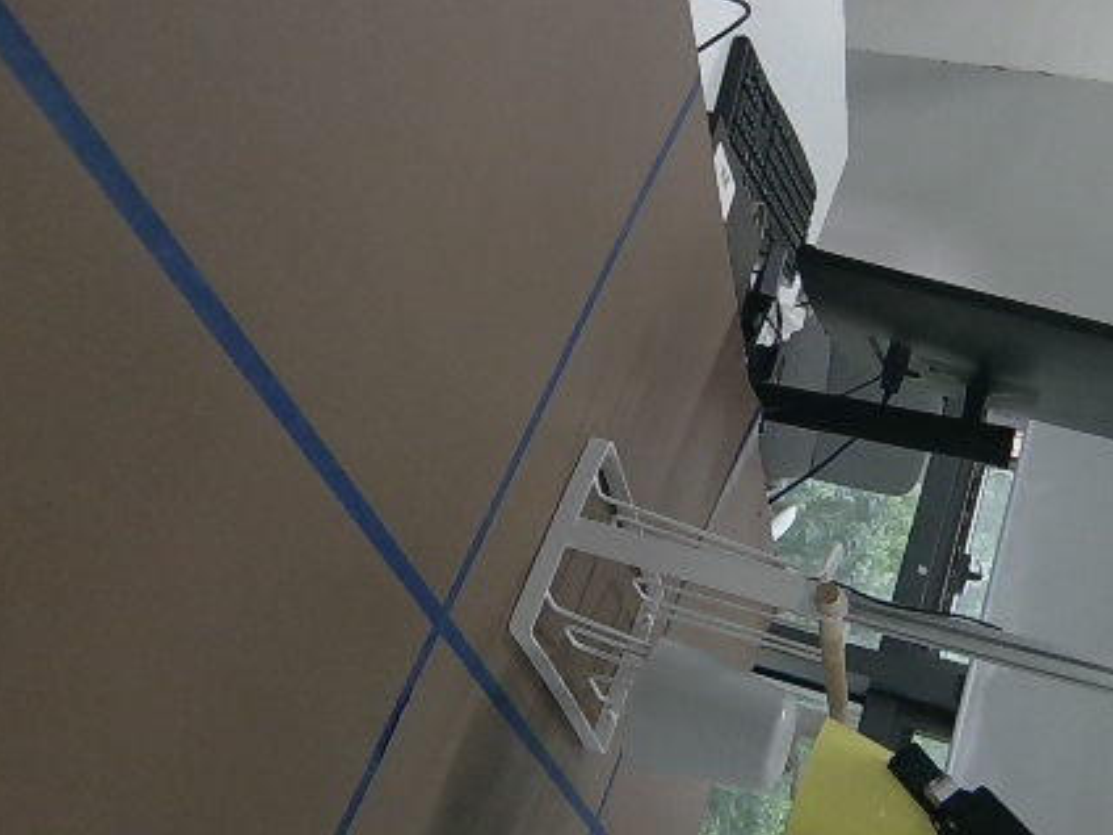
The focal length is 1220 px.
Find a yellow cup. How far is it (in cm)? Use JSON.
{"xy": [857, 815], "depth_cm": 68.6}
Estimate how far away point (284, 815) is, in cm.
50.3
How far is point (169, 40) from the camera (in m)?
0.353
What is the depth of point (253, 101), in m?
0.393
